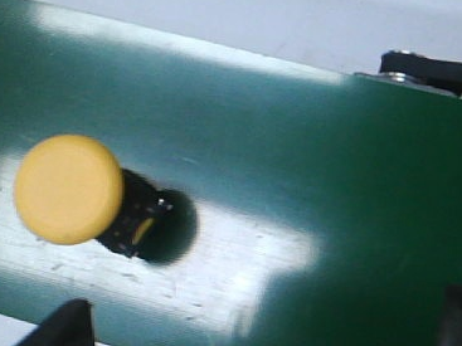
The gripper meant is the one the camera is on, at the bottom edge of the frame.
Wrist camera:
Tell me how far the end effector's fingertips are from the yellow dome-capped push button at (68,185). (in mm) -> 72 millimetres.
